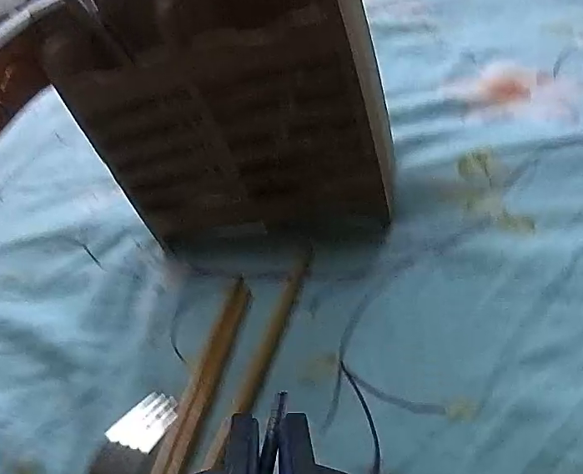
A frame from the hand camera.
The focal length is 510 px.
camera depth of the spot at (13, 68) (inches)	51.8
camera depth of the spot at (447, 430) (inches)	6.8
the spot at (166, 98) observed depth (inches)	9.2
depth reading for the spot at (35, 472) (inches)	8.2
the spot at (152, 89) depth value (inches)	9.1
